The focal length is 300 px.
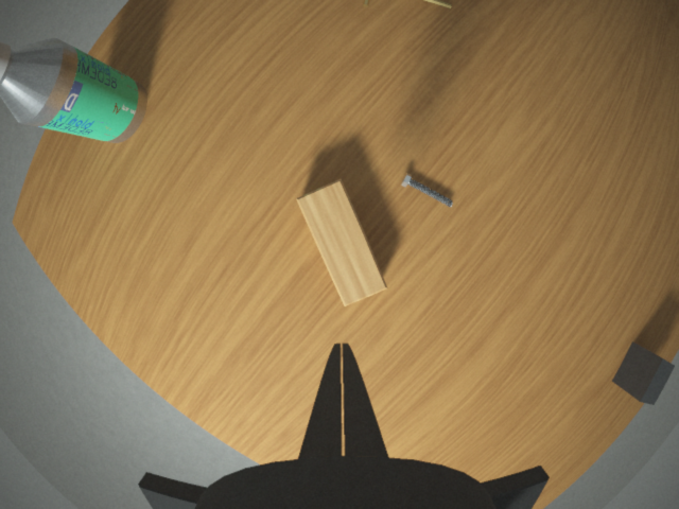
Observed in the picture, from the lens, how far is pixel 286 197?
22.9 centimetres

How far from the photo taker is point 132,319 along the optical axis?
9.67 inches

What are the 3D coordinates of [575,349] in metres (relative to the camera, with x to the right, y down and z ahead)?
(0.261, 0.105, 0.253)

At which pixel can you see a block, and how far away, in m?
[342,242], 0.206 m

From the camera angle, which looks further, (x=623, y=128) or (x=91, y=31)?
(x=91, y=31)

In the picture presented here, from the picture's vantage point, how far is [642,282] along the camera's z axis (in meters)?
0.242

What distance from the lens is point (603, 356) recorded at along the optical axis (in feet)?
0.840

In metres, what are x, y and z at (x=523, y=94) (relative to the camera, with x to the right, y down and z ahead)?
(0.167, -0.145, 0.213)

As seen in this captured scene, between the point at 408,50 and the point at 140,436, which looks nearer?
the point at 408,50

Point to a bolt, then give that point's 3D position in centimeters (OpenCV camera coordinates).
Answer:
(425, 190), at (6.6, -4.9, 22.1)

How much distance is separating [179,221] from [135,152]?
0.082 m

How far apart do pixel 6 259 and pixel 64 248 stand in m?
2.251

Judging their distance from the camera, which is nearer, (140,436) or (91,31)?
(91,31)

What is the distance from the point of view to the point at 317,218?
203mm

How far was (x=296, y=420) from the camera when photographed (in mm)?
261

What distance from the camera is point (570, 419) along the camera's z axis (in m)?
0.270

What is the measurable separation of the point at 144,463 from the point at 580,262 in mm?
2434

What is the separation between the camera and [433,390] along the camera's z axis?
0.256 metres

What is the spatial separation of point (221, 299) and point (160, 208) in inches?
3.78

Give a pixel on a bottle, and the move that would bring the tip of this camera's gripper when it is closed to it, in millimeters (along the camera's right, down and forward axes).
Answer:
(70,91), offset (-179, -160, -36)
